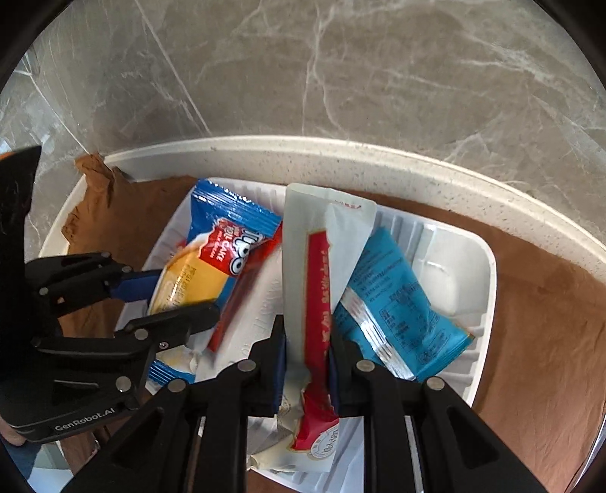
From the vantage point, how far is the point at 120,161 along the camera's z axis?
0.875 feet

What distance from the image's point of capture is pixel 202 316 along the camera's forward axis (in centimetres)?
12.6

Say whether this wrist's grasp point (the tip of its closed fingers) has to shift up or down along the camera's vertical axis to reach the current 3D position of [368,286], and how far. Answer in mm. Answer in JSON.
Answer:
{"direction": "up", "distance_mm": 23}

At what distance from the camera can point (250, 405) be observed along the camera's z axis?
0.067 m

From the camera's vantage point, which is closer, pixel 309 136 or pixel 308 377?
pixel 308 377

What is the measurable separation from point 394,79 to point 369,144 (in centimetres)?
5.4

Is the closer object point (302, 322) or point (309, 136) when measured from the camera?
point (302, 322)

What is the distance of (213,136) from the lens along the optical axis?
0.185 m

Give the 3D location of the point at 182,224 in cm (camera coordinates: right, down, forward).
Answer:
(-11.3, -3.5, 19.2)

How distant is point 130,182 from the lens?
0.306 metres

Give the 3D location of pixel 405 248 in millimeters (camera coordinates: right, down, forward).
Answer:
(70, -10, 153)

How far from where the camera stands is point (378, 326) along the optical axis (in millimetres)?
114

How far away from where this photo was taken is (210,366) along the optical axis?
5.87 inches

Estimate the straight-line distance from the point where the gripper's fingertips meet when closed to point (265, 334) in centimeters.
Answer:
4.0

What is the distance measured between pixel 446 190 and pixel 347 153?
0.071 m

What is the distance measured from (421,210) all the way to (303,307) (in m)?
0.108

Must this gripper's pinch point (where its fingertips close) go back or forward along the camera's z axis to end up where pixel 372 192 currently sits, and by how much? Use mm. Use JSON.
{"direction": "forward", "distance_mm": 30}

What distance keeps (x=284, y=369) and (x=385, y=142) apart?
0.476 ft

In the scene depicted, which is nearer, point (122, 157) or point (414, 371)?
point (414, 371)

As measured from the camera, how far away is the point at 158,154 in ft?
0.713

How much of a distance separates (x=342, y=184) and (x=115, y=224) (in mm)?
319

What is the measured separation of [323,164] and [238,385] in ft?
0.481

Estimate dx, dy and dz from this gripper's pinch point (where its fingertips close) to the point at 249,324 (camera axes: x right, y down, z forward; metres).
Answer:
(-0.040, 0.008, 0.030)

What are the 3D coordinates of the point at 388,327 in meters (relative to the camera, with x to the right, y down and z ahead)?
(0.043, 0.034, 0.113)

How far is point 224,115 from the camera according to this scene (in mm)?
157

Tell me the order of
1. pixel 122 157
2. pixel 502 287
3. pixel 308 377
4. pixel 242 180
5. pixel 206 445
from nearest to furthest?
pixel 206 445 < pixel 308 377 < pixel 502 287 < pixel 242 180 < pixel 122 157

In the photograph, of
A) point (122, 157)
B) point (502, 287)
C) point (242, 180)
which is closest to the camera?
point (502, 287)
